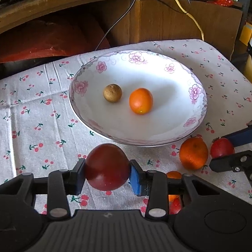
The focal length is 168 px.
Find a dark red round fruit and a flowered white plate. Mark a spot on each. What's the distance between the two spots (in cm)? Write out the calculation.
Dark red round fruit: at (106, 170), depth ≈ 13.0 cm
Flowered white plate: at (152, 125), depth ≈ 20.4 cm
Offset across the image ≈ 6.6 cm
Depth offset = 20.4 - 13.0 = 7.4 cm
Straight-line distance = √(offset across the image² + depth offset²) = √(6.6² + 7.4²) = 9.9 cm
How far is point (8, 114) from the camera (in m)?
0.230
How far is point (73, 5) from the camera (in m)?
0.226
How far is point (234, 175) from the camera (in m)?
0.157
